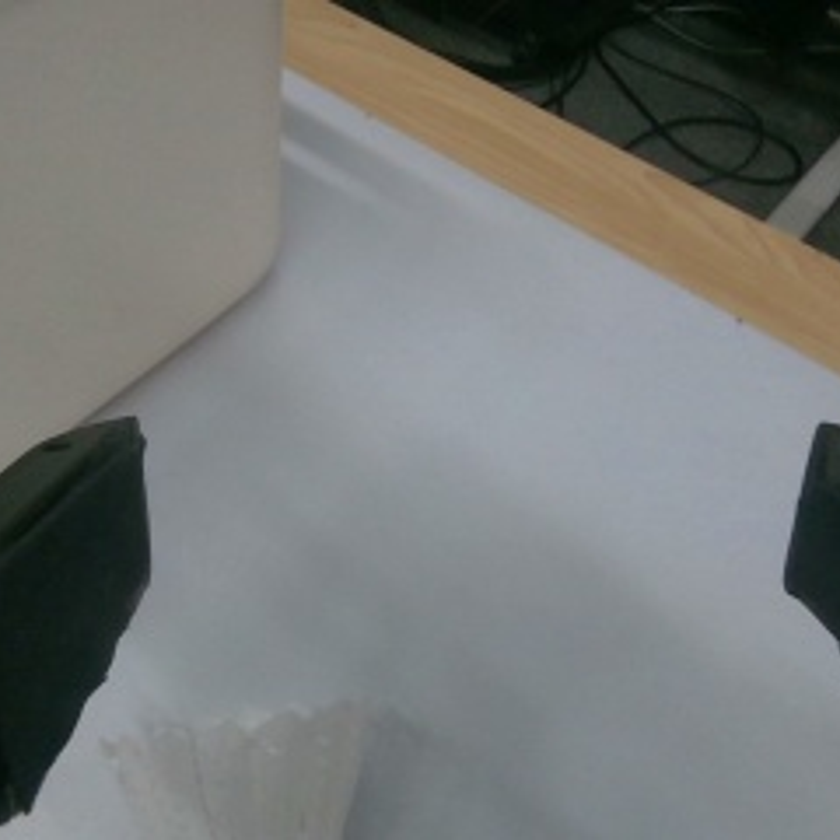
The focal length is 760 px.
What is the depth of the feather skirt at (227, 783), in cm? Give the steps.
True span ≈ 6.3 cm
Edges: (123, 798), (362, 766)
Apparent span = √((362 − 123)² + (798 − 766)²) = 241 px
Depth = focal length × true span ÷ apparent span = 760 × 6.3 ÷ 241 = 19.9 cm
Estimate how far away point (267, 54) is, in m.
0.219
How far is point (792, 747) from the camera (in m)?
0.221
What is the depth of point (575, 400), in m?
0.287
